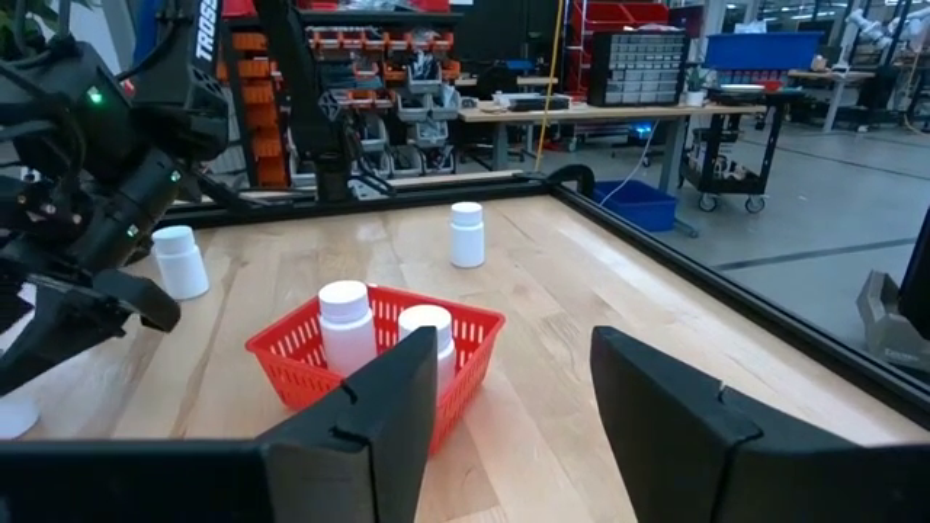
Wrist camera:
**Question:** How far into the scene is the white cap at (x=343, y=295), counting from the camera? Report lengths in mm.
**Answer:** 344 mm.

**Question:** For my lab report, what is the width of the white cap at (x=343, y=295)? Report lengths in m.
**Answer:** 0.034 m.

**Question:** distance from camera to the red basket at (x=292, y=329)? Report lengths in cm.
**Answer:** 34.8 cm.

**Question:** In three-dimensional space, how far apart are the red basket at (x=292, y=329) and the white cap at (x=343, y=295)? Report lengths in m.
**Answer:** 0.047 m.

